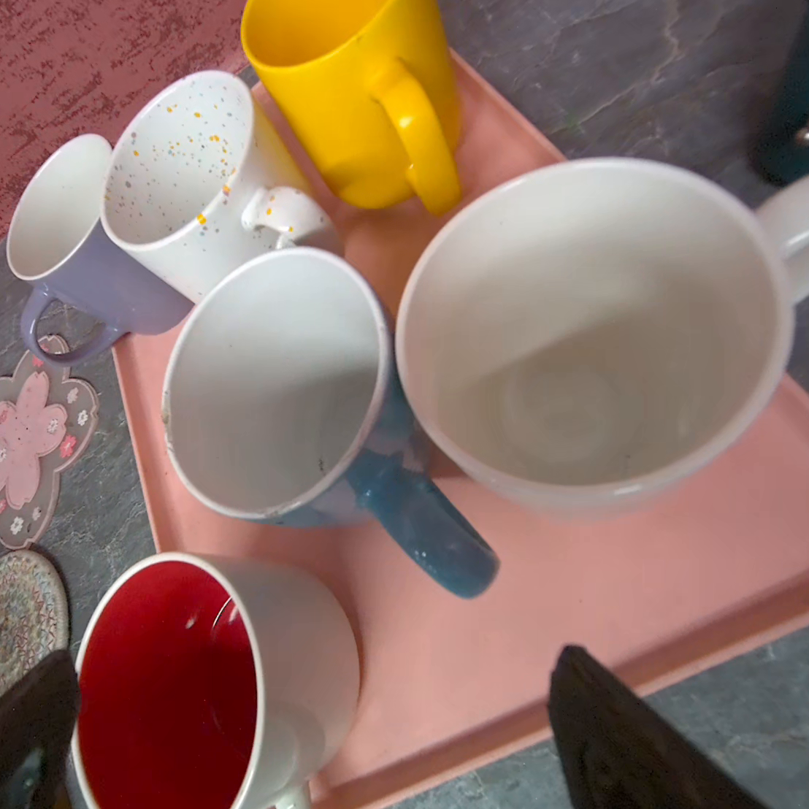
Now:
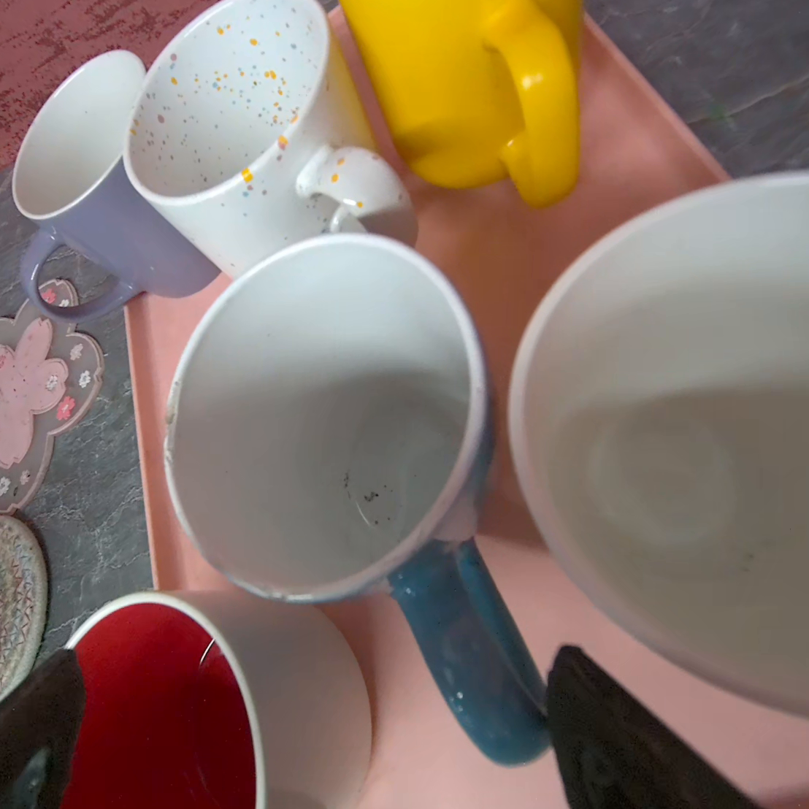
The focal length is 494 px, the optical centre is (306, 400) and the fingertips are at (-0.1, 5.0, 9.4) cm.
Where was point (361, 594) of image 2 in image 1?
[334, 518]
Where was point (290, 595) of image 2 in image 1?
[278, 510]
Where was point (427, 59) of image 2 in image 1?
[333, 113]
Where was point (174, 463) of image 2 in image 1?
[174, 449]
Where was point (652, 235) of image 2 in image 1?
[480, 220]
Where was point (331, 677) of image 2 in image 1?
[320, 615]
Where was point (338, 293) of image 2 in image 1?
[282, 296]
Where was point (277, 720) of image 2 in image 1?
[274, 640]
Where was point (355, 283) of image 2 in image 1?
[294, 288]
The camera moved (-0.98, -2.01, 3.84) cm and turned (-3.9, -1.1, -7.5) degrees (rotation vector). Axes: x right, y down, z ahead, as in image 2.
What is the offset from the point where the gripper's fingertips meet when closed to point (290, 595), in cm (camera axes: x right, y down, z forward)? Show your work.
Match in image 1: (278, 510)
Lens distortion: small
With the camera's turn undone = (278, 510) rotated by (3.9, 1.1, 7.5) degrees = (276, 471)
Disparity in y = 471 - 595 = -124 px
Pixels from centre = 471 - 400 = 71 px
Depth = (focal length * move down - pixels from centre * move ahead) / disparity = (494 * (-2.01) - 71 * 3.84) / (-124) = (-992.94 - 272.64) / (-124) = -1265.58 / (-124) = 10.2 cm
Right of the camera ≈ -0.3 cm
Down from the camera ≈ 3.8 cm
From the fingertips = (right, down, depth) - fingertips = (-0.3, 3.8, 10.2) - (-0.1, 5.0, 9.4) = (-0.2, -1.2, 0.8) cm
Is that point where the fingertips would close? maybe
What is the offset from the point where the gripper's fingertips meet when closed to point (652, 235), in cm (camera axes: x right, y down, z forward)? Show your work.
Match in image 1: (480, 220)
Lens distortion: small
With the camera's turn undone = (480, 220) rotated by (3.9, 1.1, 7.5) degrees = (521, 205)
Disparity in x = 521 - 652 = -131 px
Pixels from centre = 521 - 306 = 215 px
Depth = (focal length * move right - pixels from centre * move ahead) / disparity = (494 * (-0.98) - 215 * 3.84) / (-131) = (-484.12 - 825.6) / (-131) = -1309.72 / (-131) = 10.0 cm
Right of the camera ≈ 7.0 cm
Down from the camera ≈ -3.1 cm
From the fingertips = (right, down, depth) - fingertips = (7.0, -3.1, 10.0) - (-0.1, 5.0, 9.4) = (7.1, -8.1, 0.6) cm
Is that point where the fingertips would close? no
